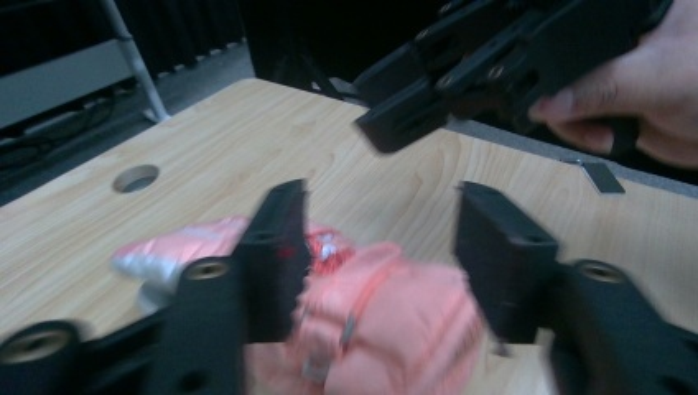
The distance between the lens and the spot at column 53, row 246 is 0.33 meters.
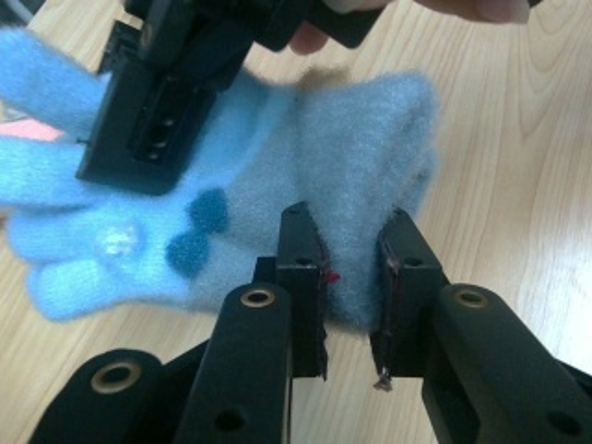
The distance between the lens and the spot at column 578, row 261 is 0.18 meters.
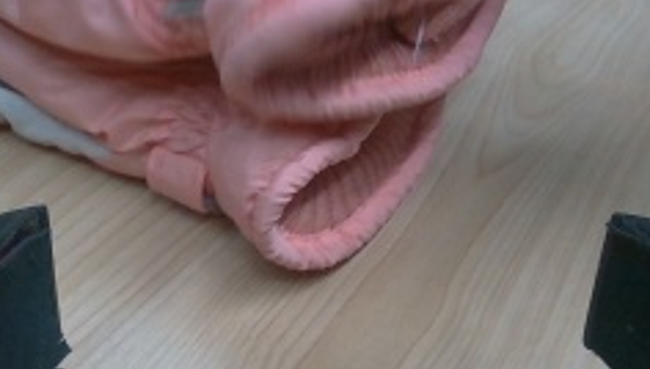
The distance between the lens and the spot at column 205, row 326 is 0.16 meters.
